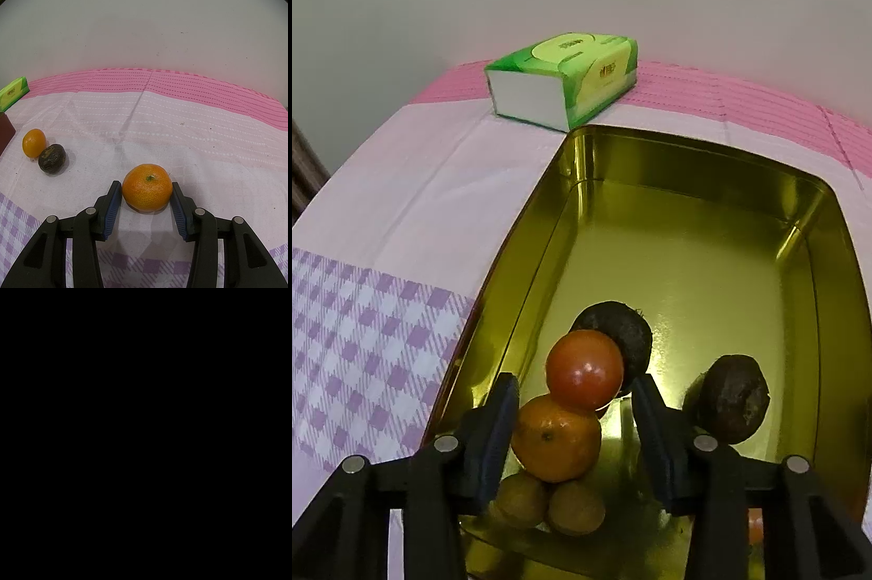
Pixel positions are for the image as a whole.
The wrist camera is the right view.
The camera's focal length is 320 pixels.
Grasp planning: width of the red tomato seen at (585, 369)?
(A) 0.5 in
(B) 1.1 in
(B)
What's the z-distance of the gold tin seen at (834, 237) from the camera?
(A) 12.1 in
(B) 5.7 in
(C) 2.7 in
(B)
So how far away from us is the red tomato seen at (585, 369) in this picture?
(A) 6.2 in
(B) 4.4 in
(B)
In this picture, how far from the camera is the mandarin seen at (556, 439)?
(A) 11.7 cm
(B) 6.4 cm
(A)
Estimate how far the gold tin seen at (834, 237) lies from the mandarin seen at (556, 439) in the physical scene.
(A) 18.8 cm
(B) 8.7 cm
(A)
